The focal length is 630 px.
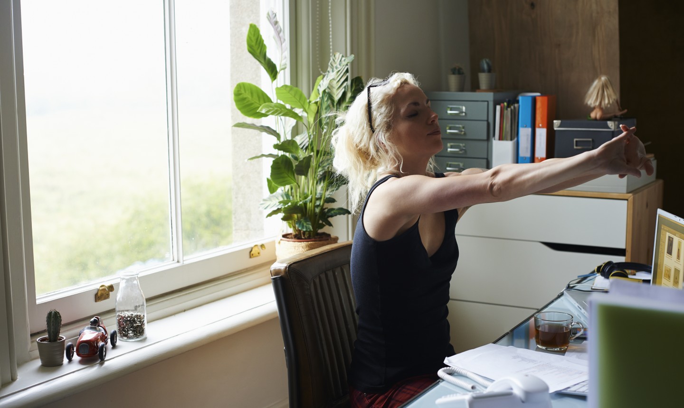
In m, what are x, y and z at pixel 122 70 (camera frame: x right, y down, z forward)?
(-0.68, -0.41, 1.95)

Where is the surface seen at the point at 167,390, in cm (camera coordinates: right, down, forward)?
(-52, 56, 188)

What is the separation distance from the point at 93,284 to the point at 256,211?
76 cm

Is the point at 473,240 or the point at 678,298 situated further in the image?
the point at 473,240

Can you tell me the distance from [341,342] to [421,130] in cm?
56

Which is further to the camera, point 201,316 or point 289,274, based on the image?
point 201,316

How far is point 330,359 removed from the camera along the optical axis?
147 cm

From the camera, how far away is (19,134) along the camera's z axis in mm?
1638

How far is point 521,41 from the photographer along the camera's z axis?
119 inches

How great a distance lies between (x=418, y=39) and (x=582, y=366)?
83.4 inches

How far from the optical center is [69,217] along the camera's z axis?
5.96 feet

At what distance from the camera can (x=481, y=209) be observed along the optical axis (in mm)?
2689

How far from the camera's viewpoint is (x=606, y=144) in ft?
3.93

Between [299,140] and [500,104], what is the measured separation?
0.98 meters

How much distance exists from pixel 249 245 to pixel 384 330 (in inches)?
42.1

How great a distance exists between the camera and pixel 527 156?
2691 millimetres

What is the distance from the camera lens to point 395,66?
2.83 meters

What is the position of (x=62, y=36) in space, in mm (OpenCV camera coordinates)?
(-787, -473, 1777)

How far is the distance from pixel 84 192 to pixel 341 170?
778 mm

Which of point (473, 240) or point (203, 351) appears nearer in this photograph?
point (203, 351)

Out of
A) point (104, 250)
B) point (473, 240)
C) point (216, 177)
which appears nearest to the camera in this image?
point (104, 250)

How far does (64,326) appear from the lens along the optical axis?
1770 millimetres

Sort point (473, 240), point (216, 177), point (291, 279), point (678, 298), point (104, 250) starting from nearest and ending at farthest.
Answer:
point (678, 298)
point (291, 279)
point (104, 250)
point (216, 177)
point (473, 240)
